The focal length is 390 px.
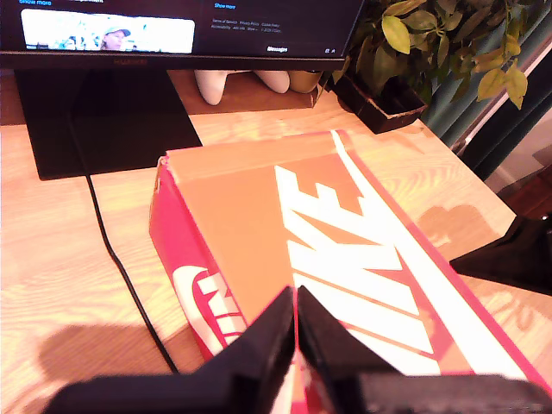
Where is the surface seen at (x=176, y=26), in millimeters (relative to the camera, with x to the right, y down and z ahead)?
(-106, -184, 381)

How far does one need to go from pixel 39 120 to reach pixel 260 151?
271 mm

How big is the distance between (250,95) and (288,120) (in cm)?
7.3

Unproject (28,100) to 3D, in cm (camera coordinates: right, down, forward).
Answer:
(-30.0, -13.4, 45.8)

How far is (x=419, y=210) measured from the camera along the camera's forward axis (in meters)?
0.588

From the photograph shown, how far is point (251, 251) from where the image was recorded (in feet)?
0.986

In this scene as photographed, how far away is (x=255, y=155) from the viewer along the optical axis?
1.202ft

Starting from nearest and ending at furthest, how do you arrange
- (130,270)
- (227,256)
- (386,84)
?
(227,256), (130,270), (386,84)

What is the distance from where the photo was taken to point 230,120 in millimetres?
567

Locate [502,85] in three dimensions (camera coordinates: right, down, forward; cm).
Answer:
(35.3, -21.2, 64.1)

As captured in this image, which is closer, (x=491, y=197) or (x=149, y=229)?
(x=149, y=229)

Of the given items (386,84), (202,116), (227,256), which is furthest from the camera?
(386,84)

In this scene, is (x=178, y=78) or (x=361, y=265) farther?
(x=178, y=78)

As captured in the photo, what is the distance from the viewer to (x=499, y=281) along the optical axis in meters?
0.355

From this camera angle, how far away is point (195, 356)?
0.351 m

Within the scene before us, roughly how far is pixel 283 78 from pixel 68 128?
329 millimetres

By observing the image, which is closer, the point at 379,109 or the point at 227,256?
the point at 227,256

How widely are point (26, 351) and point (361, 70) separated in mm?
540

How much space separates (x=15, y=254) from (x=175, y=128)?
9.38 inches

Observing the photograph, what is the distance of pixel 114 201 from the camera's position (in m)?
0.421

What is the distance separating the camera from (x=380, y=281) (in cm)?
32.8

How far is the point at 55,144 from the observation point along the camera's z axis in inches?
17.12

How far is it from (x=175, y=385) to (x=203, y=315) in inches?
10.55
